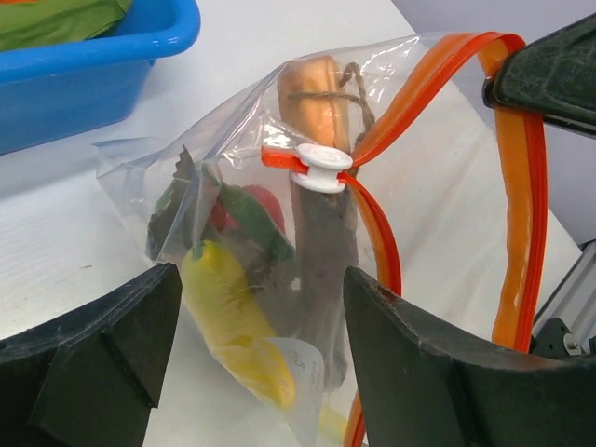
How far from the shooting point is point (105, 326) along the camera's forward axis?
0.085 metres

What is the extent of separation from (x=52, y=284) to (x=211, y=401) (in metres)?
0.150

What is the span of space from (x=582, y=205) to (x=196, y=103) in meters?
0.602

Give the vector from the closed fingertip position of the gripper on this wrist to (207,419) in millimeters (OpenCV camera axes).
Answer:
(-55, 132, 153)

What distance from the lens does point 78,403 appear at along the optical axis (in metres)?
0.073

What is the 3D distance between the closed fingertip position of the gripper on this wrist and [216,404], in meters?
0.208

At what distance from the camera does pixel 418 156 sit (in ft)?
1.776

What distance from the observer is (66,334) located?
0.078 metres

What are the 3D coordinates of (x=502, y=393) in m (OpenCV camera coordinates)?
(0.024, 0.020, 0.048)

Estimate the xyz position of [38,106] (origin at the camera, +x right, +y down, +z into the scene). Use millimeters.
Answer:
(-182, -82, 271)

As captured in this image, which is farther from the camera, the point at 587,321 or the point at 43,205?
the point at 587,321

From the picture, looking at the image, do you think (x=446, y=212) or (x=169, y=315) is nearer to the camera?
(x=169, y=315)

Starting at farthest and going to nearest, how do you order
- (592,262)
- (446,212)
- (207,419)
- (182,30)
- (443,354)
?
(592,262) > (446,212) > (207,419) > (182,30) > (443,354)

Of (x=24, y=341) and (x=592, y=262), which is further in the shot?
(x=592, y=262)

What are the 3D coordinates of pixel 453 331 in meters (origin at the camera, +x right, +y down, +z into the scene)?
(0.033, 0.023, 0.087)

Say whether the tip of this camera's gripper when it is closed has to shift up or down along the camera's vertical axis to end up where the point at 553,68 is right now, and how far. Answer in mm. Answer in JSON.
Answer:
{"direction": "up", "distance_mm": 59}

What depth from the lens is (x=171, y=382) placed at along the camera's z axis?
0.300 meters

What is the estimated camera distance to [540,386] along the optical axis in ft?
0.144

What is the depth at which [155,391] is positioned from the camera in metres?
0.117

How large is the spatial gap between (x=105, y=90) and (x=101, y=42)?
0.215 ft

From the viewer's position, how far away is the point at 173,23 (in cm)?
28.3

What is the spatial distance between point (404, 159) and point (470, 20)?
0.969 feet

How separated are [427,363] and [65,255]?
30.8 cm

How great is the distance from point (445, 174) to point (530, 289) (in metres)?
0.435

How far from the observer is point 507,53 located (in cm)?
11.8

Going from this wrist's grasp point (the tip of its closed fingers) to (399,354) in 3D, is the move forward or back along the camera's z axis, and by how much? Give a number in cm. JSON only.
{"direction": "back", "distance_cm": 6.7}

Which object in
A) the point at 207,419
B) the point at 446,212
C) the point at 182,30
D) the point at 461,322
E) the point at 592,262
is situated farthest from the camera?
the point at 592,262
